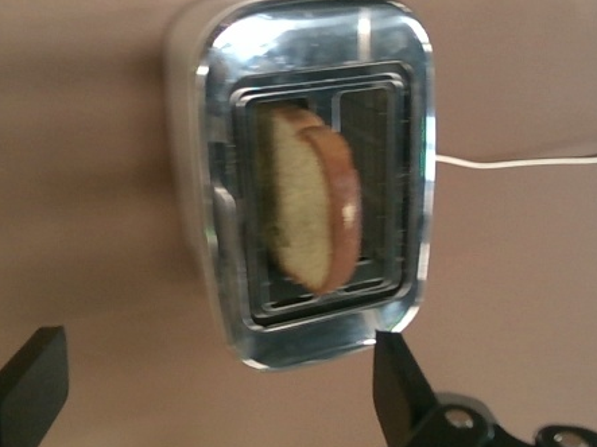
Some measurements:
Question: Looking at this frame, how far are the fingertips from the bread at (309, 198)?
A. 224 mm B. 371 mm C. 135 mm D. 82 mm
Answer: C.

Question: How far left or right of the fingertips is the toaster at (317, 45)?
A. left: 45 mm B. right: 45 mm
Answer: B.

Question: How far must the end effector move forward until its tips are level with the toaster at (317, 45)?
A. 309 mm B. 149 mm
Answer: B.

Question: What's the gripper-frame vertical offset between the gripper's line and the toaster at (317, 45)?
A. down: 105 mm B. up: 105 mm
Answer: B.

